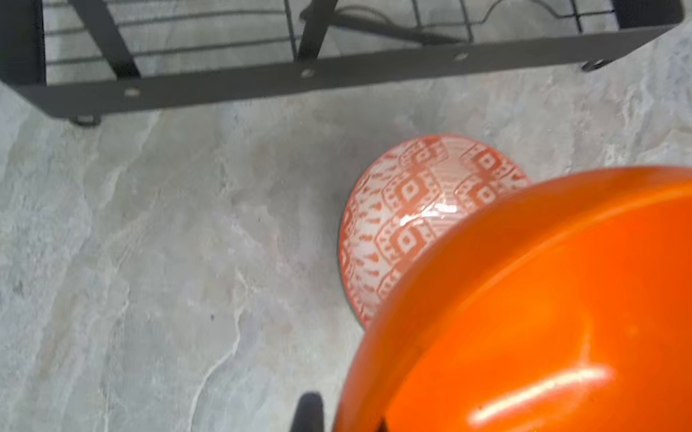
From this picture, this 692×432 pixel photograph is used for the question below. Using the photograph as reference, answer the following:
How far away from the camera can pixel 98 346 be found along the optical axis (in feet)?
0.921

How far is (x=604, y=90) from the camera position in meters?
0.361

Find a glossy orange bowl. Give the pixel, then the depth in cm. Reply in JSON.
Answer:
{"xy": [655, 358], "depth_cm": 12.9}

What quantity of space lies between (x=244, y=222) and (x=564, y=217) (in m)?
0.248

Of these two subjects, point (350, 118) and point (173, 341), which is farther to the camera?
point (350, 118)

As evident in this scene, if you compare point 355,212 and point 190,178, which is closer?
point 355,212

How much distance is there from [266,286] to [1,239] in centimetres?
15.5

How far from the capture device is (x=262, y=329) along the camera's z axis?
0.299 meters

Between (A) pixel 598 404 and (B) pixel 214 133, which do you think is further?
(B) pixel 214 133

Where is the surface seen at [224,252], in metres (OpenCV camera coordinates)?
(-0.076, 0.019, 0.298)

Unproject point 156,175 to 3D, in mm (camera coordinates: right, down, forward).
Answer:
(-119, -25, 293)

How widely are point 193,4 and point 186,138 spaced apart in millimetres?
88

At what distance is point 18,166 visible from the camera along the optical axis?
277mm

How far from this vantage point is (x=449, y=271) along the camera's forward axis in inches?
3.14

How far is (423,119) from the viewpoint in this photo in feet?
1.086

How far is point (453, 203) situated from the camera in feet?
0.974

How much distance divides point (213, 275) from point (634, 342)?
22.8cm

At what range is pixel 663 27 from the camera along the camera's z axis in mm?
285
